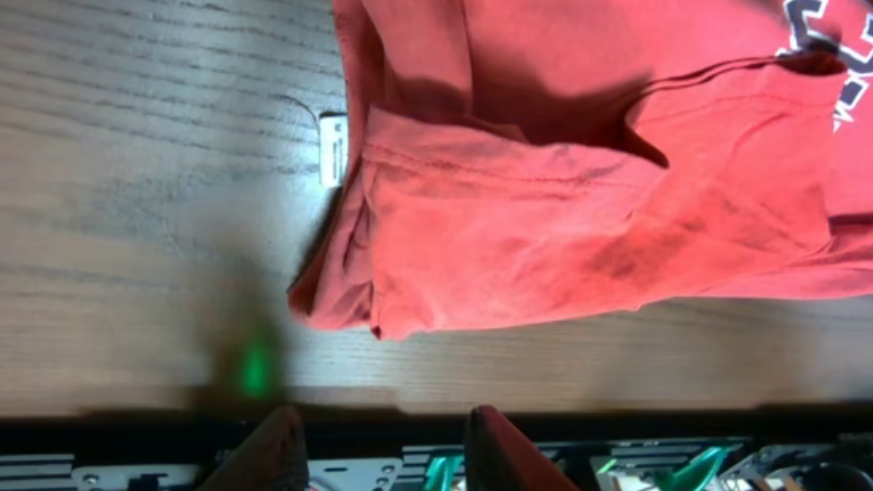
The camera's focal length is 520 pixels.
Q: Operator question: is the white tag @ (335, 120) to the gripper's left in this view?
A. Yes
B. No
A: A. Yes
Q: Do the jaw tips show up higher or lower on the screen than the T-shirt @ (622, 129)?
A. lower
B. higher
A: A. lower
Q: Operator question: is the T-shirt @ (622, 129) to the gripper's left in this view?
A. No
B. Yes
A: A. No
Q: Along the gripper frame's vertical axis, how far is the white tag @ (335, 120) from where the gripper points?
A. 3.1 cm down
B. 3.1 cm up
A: B. 3.1 cm up
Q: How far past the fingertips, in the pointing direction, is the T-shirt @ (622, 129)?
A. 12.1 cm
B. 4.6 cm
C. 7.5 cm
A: A. 12.1 cm
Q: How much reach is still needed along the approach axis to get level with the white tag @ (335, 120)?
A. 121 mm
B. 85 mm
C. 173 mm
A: A. 121 mm
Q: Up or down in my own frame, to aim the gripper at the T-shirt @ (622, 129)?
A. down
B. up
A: B. up
